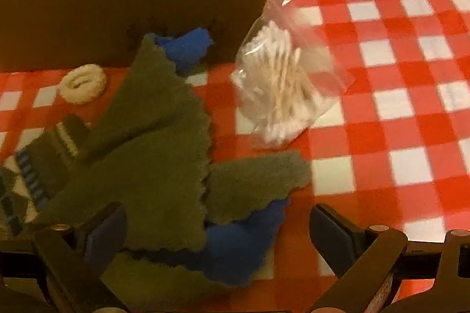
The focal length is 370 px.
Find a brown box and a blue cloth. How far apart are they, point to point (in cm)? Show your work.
Brown box: at (32, 7), depth ~ 29.9 cm
Blue cloth: at (187, 50), depth ~ 29.3 cm
Difference across the image ~ 15.2 cm
Depth difference = 29.9 - 29.3 = 0.6 cm
Straight-line distance = sqrt(difference across the image**2 + depth difference**2) = sqrt(15.2**2 + 0.6**2) = 15.2 cm
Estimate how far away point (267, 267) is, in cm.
21.4
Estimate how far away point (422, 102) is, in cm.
25.7
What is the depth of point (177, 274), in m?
0.211
